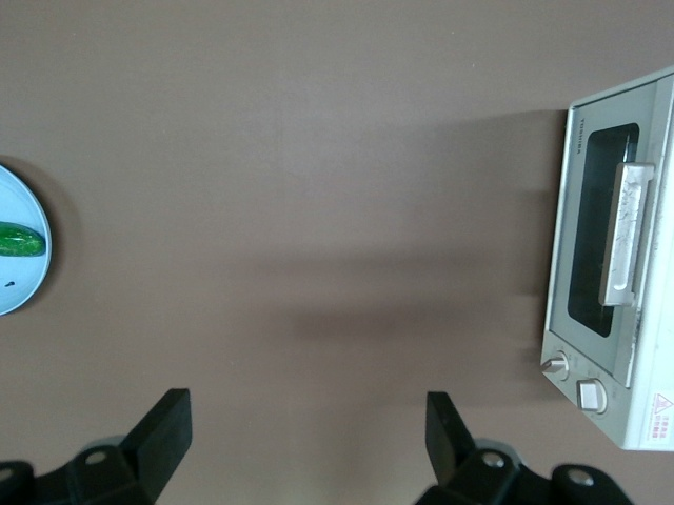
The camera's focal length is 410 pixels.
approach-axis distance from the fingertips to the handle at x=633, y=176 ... 22.4 cm
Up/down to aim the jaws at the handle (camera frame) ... Up
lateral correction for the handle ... 27.2 cm right
